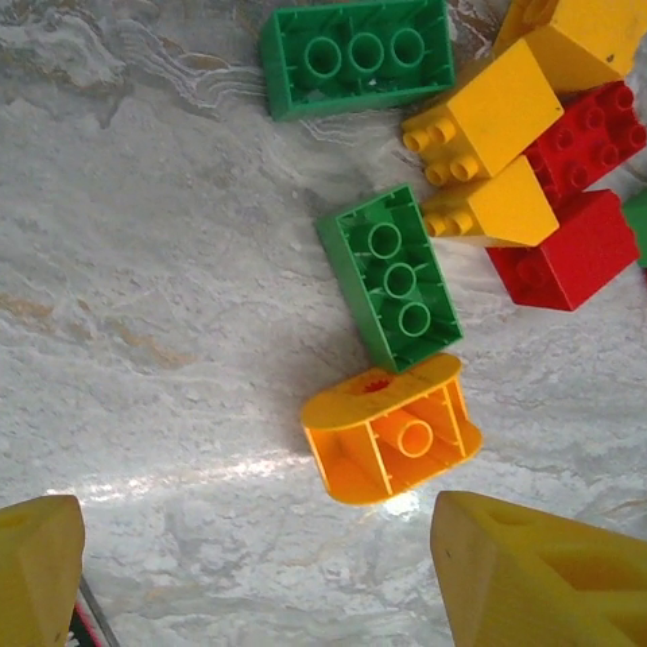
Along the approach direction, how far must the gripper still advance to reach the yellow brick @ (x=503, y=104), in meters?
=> Approximately 0.132 meters.
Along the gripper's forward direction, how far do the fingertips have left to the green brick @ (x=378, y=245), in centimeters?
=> Roughly 12.3 centimeters ahead of the tips.
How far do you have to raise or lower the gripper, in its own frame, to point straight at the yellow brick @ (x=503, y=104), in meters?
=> You'd move 0.062 meters up.
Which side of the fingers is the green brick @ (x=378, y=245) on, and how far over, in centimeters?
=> For the green brick @ (x=378, y=245): 4.6 centimeters right.
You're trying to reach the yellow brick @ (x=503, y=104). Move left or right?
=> Right.
